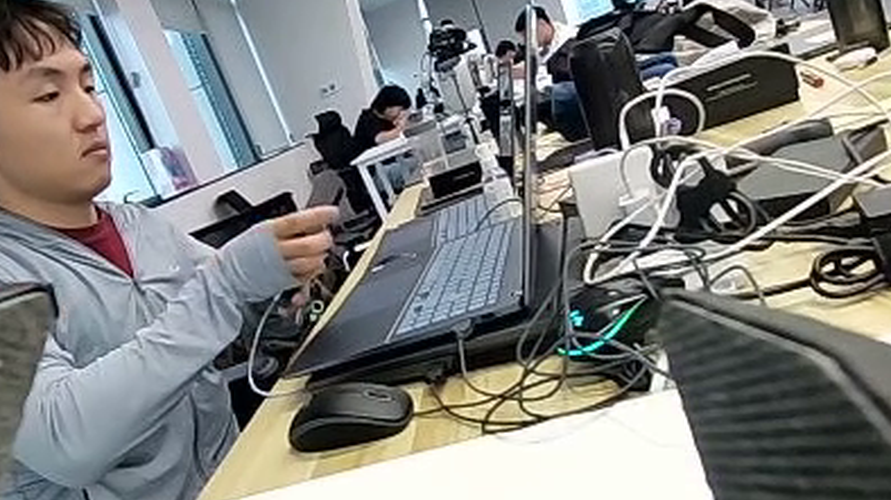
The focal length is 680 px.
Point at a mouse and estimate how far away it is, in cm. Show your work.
Location: (347, 415)
Endpoints: (291, 426), (411, 402)
Apparent span = √((411 - 291)² + (426 - 402)²) = 122 px
Actual span ≈ 10.9 cm
Depth = focal length × actual span / apparent span = 680 × 10.9 / 122 = 60.8 cm
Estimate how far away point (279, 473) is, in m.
0.599
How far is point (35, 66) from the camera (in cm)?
76.2
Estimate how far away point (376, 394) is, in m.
0.607
